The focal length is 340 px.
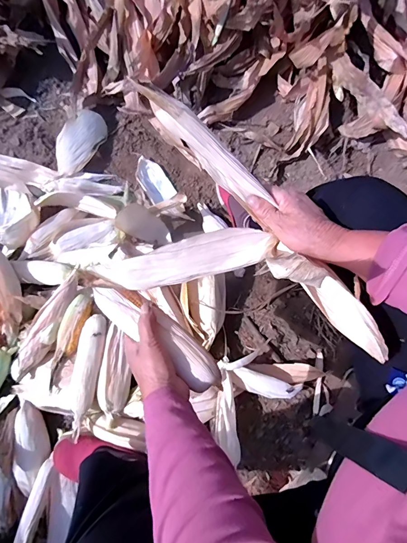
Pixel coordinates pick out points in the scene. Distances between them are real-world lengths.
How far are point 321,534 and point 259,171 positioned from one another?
2.534 ft

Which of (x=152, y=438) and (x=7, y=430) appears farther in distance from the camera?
(x=7, y=430)

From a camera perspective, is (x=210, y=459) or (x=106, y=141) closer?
(x=210, y=459)

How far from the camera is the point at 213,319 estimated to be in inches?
28.66

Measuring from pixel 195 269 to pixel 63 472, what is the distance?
0.55m

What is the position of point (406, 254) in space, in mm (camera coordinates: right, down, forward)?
(204, -17, 342)

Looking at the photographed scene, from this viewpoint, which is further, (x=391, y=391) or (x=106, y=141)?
(x=106, y=141)

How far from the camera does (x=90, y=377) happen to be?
69.7 cm

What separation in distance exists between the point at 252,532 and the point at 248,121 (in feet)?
2.94

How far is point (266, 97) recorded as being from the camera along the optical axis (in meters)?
0.94

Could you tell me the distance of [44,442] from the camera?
73.7 centimetres

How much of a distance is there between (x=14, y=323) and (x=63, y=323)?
0.420 feet

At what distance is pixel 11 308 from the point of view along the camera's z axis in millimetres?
750

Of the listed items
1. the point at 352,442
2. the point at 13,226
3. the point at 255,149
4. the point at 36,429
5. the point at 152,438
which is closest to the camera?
the point at 352,442

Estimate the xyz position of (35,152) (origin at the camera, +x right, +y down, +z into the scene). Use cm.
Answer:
(-47.3, -33.6, 96.0)

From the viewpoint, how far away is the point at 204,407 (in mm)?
726

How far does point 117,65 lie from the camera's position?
90.0 centimetres

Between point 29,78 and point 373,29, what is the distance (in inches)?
37.62

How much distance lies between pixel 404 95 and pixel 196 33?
0.53 metres

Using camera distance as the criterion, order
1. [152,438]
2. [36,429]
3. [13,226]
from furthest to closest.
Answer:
[13,226], [36,429], [152,438]

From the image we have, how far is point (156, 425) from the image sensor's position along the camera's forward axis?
370 millimetres

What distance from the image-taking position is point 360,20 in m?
0.89

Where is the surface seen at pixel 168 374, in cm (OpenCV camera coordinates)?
(-4.2, 12.2, 40.4)
